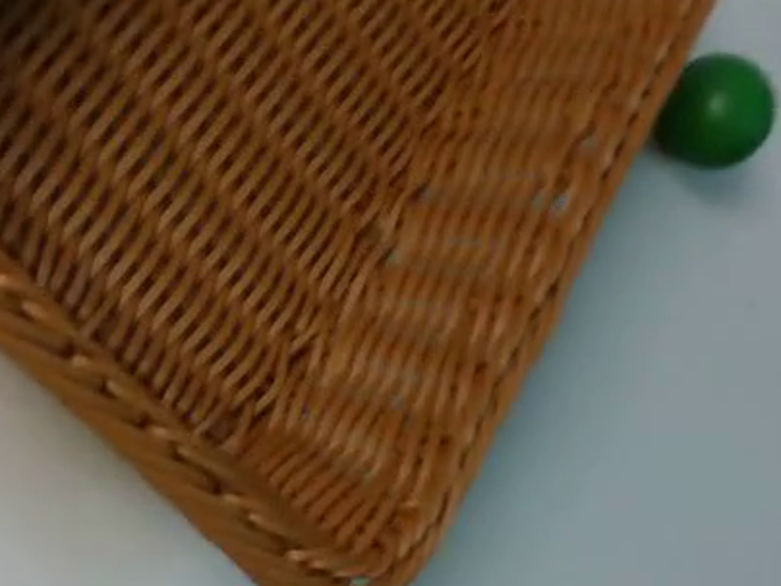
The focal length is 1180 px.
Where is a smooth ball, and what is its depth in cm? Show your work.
Pixel: (718, 115)
Opposite edges: (695, 163), (746, 61)
Size in pixels = √((746 − 695)² + (163 − 61)²) = 114 px
Physical size ≈ 4.2 cm
Distance from the camera = focal length × physical size ÷ size in pixels = 1180 × 4.2 ÷ 114 = 43.5 cm
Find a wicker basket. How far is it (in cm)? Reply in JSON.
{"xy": [275, 225], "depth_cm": 34.8}
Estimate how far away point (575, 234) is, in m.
0.342
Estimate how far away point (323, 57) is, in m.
0.358
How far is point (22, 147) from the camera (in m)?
0.297
